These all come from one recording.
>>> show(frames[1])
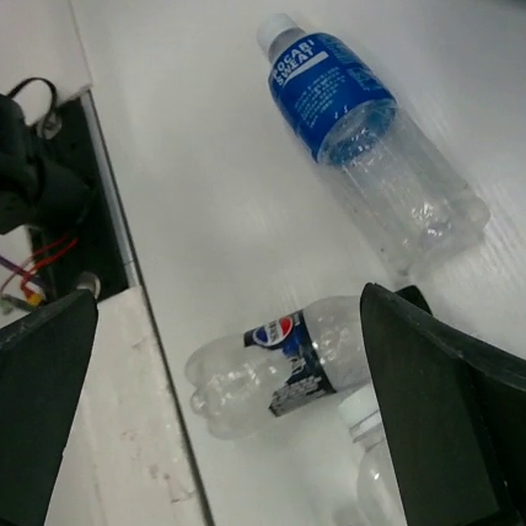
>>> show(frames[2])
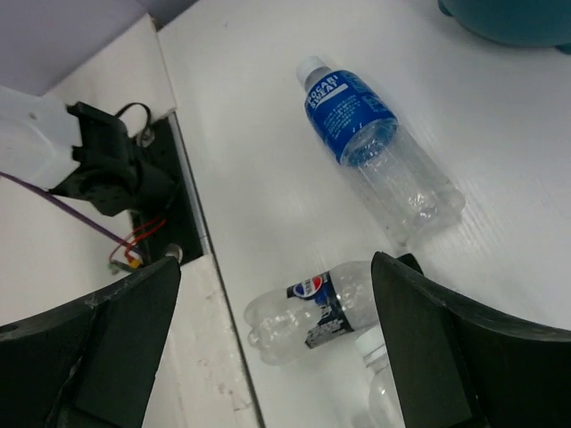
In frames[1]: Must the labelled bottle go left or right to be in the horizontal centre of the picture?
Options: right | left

left

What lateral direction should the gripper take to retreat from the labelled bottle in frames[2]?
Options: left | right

left

